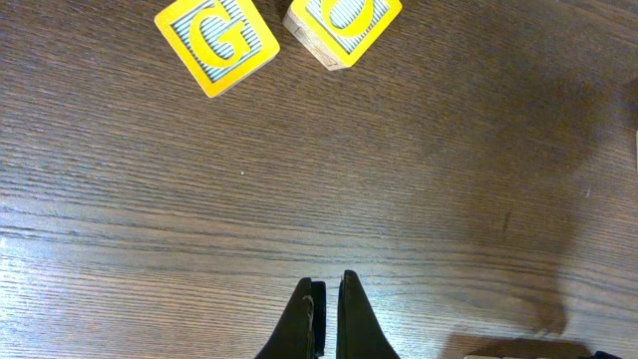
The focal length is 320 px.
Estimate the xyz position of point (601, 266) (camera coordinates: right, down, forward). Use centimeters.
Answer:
(19.0, 5.9, 21.6)

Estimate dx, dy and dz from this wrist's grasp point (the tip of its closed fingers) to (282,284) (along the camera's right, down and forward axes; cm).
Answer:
(-1.9, 2.2, 7.9)

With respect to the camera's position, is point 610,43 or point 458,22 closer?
point 458,22

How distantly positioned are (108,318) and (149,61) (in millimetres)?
127

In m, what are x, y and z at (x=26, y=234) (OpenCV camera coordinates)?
(-0.130, 0.024, 0.142)

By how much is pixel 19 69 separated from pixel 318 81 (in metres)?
0.119

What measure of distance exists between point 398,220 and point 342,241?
33 mm

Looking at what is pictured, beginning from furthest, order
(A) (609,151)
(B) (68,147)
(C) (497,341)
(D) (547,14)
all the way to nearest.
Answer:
(C) (497,341)
(A) (609,151)
(D) (547,14)
(B) (68,147)

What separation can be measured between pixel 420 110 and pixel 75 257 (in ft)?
0.588

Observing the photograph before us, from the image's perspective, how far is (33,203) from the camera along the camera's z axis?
13.9cm

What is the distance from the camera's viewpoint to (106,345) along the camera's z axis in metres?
0.164

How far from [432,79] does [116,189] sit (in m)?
0.157

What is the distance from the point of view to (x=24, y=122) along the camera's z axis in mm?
131

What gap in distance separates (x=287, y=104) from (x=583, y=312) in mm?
250

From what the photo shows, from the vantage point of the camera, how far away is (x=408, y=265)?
18.6 centimetres

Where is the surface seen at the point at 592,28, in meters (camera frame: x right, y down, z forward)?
(0.144, -0.080, 0.169)

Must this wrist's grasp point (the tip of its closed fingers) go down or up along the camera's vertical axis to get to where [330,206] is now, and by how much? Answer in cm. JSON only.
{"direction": "up", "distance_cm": 2.0}

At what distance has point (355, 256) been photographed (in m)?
0.178

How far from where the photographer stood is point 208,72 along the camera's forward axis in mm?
111

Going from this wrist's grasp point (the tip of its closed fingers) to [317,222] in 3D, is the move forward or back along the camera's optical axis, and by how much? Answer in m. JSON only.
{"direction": "forward", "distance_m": 0.072}

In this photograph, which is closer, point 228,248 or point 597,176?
point 228,248

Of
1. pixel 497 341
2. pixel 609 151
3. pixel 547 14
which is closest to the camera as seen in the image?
pixel 547 14

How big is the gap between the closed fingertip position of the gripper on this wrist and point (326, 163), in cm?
7.7

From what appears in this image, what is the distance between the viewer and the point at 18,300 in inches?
5.89

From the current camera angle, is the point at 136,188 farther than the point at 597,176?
No

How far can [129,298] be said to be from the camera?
0.160m

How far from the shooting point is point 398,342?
7.90 inches
